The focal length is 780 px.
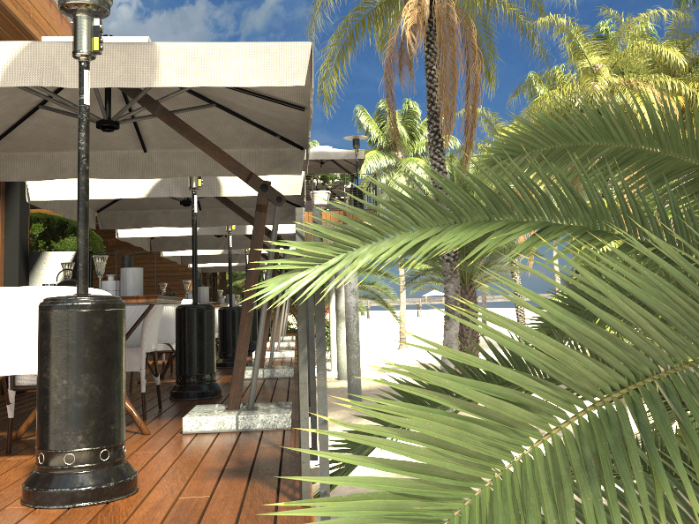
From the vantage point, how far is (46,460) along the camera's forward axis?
282 cm

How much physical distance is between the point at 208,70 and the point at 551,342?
2.68 metres

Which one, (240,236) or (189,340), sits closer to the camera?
(189,340)

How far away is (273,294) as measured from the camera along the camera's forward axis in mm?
2576

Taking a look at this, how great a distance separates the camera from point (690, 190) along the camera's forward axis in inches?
121

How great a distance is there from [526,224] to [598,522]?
1468mm

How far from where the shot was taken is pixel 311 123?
4.34 m

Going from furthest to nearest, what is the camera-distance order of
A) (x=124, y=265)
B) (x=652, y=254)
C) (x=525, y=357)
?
(x=124, y=265) → (x=652, y=254) → (x=525, y=357)

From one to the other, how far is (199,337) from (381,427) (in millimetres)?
5204

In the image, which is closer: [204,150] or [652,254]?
[652,254]

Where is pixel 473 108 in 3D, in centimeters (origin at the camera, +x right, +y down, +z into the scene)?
(281, -349, 1748)

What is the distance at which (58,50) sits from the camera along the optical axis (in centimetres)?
348

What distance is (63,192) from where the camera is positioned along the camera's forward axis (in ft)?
22.2

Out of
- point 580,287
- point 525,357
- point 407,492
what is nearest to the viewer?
point 407,492

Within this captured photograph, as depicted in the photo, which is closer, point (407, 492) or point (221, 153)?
point (407, 492)

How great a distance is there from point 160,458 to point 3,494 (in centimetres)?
75

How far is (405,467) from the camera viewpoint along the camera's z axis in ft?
3.55

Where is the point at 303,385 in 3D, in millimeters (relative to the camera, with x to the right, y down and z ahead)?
(-154, 412, 2642)

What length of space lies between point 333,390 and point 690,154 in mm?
20988

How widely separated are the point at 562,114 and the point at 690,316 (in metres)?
19.6

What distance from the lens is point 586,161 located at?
348 centimetres

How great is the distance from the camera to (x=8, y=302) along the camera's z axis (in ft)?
11.2

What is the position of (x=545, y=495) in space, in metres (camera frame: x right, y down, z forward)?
(0.27, 0.32, 1.07)
